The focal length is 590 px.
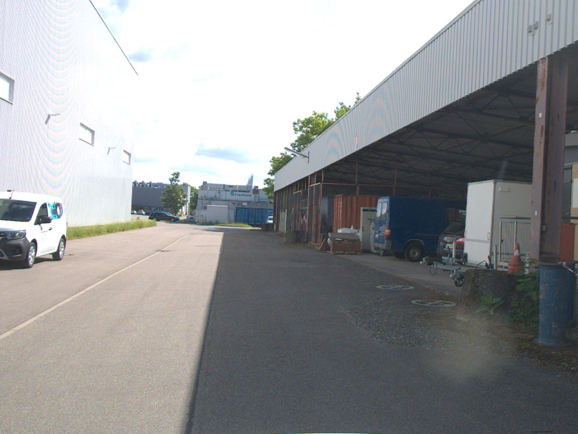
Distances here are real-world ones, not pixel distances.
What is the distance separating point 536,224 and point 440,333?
8.34 feet

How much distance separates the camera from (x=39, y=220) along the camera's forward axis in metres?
15.5

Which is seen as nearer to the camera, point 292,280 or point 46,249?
point 292,280

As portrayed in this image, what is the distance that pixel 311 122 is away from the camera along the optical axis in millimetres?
70540

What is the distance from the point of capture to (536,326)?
8090 mm

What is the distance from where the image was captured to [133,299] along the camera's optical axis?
1085 centimetres

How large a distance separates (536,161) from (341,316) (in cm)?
380

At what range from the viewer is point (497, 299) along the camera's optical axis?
8408 millimetres

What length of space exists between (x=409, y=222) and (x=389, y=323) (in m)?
13.4

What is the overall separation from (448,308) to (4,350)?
267 inches

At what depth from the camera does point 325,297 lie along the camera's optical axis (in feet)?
37.8

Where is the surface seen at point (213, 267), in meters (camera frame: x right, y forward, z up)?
(-2.18, 17.39, -1.41)

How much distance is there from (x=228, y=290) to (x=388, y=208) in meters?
10.8

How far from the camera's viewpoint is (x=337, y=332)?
798cm

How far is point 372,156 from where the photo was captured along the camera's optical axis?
3658 cm

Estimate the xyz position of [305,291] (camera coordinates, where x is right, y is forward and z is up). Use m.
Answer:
(0.33, 12.17, -1.46)

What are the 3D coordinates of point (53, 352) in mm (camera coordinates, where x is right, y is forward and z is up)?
(-2688, 6875, -1465)

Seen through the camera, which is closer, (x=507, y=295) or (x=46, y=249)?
(x=507, y=295)

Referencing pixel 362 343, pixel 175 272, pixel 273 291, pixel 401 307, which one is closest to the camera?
pixel 362 343

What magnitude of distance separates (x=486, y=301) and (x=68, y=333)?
578 centimetres

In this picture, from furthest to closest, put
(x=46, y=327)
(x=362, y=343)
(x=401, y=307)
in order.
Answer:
(x=401, y=307), (x=46, y=327), (x=362, y=343)

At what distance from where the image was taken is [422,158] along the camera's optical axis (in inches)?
1265
